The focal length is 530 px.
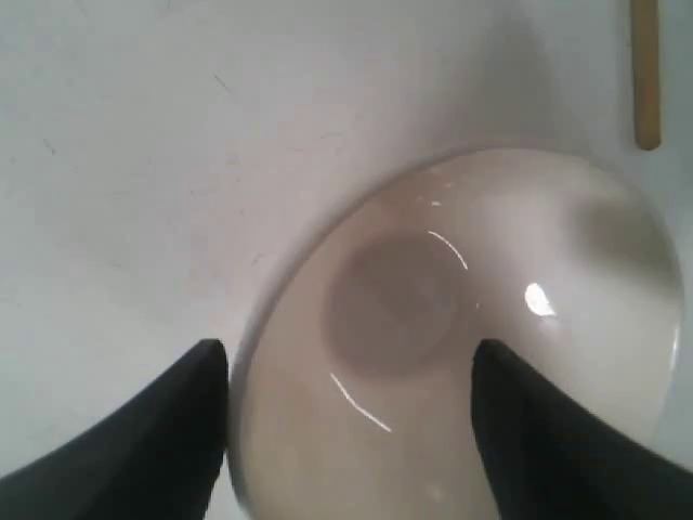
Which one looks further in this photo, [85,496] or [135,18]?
[135,18]

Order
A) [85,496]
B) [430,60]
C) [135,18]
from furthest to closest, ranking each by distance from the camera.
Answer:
[430,60], [135,18], [85,496]

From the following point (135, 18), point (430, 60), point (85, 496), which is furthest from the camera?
point (430, 60)

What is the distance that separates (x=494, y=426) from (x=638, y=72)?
0.414ft

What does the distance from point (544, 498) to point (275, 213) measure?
91 millimetres

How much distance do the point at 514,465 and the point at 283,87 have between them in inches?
4.01

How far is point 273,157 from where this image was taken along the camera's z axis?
5.56 inches

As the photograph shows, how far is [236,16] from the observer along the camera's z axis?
13.1 centimetres

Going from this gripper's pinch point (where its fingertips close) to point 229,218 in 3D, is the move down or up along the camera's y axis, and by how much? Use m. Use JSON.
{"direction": "up", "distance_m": 0.036}

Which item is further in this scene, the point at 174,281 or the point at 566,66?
the point at 566,66

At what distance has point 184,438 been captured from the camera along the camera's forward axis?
0.097 meters

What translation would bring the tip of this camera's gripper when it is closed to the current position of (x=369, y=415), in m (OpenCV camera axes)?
(0.005, 0.021, 0.038)

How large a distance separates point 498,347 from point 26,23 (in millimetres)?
123

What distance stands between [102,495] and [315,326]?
0.089 metres

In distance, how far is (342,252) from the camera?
0.496 ft

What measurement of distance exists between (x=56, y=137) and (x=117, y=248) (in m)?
0.029

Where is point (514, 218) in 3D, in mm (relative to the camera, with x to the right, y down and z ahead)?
(50, -5, 159)

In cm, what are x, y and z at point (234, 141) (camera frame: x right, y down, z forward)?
(-2.9, -2.4, 13.7)

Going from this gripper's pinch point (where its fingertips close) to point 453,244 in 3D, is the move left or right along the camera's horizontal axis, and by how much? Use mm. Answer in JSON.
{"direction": "right", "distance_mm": 31}

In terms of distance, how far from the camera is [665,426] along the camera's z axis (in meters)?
0.207

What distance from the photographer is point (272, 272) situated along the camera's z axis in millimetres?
147

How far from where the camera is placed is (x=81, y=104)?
0.407ft

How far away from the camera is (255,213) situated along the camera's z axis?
0.143 meters

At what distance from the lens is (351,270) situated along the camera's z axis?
0.153 metres

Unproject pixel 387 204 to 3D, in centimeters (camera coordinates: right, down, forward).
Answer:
(1.2, -0.9, 15.2)

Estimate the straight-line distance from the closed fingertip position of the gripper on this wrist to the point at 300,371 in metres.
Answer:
0.036

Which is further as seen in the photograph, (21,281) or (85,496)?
(21,281)
